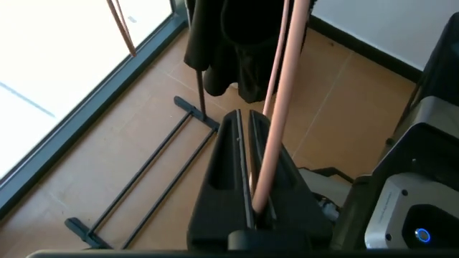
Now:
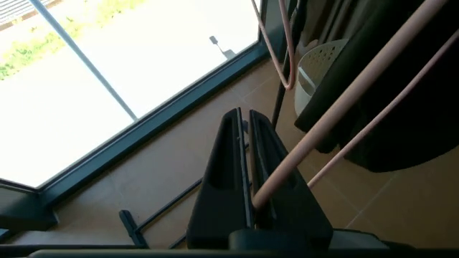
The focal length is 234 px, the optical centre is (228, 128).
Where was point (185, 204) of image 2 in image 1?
[136, 192]
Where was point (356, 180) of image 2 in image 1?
[288, 128]
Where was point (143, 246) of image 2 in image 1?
[100, 246]
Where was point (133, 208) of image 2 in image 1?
[80, 213]
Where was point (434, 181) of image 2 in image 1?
[347, 113]
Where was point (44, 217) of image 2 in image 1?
out of view
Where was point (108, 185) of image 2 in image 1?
[44, 197]
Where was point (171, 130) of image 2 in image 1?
[101, 122]
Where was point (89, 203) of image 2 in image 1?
[25, 223]
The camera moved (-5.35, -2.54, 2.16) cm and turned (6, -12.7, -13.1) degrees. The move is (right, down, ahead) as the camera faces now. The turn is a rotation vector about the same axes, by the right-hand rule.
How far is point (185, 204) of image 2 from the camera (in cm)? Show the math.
Same point in image 1: (136, 192)
Lens distortion: small
Without the rotation = (136, 192) rotated by (-6, 12.7, 13.1) degrees = (176, 198)
Shift in x = 176 - 185 = -9 px, too small to triangulate
Depth by eye ≈ 111.9 cm
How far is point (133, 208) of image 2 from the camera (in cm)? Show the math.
Same point in image 1: (80, 213)
Lens distortion: small
Without the rotation = (80, 213) rotated by (-6, 12.7, 13.1) degrees = (125, 202)
Shift in x = 125 - 133 = -8 px, too small to triangulate
Depth by eye ≈ 112.3 cm
